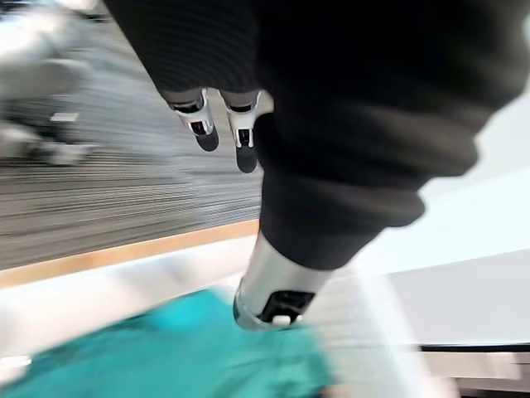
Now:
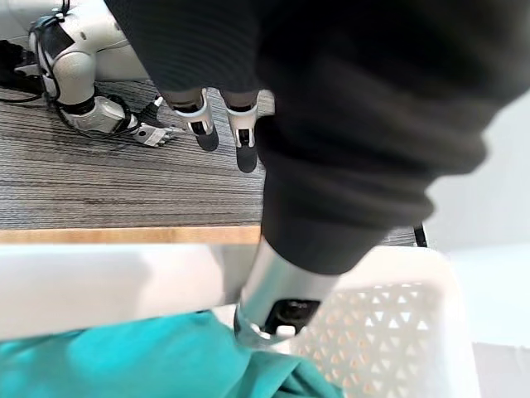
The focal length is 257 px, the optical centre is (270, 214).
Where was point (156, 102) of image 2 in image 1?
[64, 118]
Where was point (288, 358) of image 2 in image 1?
hidden
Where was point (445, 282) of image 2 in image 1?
hidden
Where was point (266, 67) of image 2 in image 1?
on the gripper
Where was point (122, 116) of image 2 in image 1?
[30, 136]
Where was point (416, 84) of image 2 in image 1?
on the gripper
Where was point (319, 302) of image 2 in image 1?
on the gripper
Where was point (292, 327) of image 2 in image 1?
on the gripper
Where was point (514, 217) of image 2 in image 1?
hidden
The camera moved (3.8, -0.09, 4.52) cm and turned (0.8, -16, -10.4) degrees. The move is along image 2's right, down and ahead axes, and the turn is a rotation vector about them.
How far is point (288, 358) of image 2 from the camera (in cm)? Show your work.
In image 1: hidden, so can't triangulate
Estimated depth ≈ 14.1 cm
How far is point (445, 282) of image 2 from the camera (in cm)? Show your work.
In image 1: hidden, so can't triangulate
Estimated depth ≈ 13.0 cm
